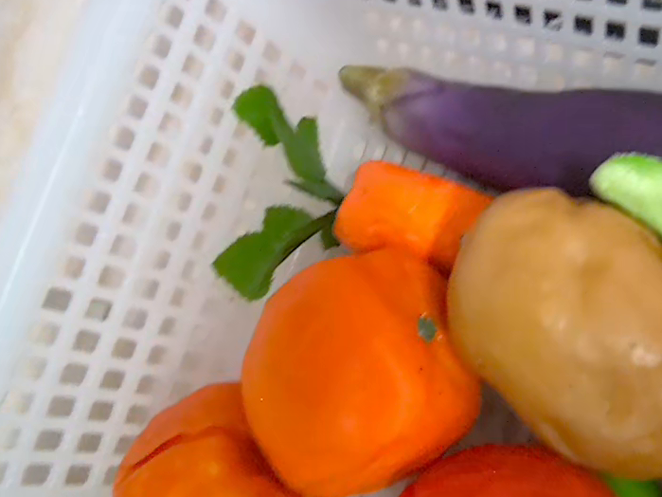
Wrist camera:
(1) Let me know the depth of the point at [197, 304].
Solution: 250 mm
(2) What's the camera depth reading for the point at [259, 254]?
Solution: 252 mm
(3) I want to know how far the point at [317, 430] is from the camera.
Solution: 187 mm
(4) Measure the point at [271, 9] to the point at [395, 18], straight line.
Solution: 47 mm
